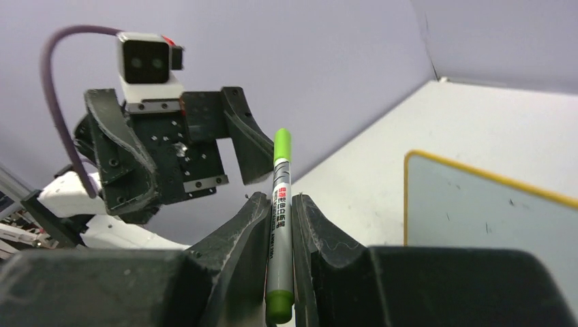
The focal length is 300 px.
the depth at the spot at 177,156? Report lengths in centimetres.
26.5 centimetres.

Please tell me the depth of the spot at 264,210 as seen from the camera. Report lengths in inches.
4.6 inches.

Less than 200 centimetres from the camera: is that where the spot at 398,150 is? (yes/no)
Yes.

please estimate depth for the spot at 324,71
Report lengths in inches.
30.8 inches.

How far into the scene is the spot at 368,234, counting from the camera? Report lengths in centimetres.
55.8 centimetres.

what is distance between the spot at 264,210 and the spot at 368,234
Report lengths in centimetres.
48.4 centimetres.

